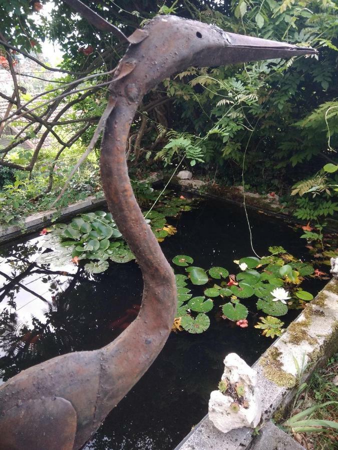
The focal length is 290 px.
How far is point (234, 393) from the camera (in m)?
1.334
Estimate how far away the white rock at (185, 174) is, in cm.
496.9
